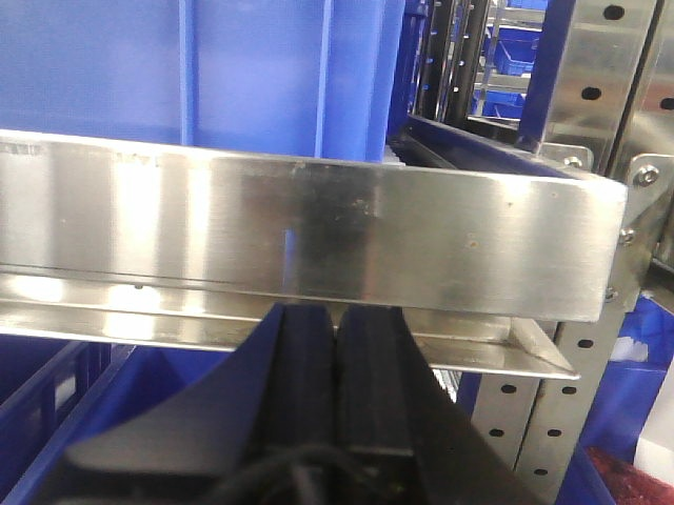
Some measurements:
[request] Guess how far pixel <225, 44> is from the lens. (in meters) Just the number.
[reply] 0.250
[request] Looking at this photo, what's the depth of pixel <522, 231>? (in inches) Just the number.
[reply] 9.4
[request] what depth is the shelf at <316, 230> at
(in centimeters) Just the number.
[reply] 24.0
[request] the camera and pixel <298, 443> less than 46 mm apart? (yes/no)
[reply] no
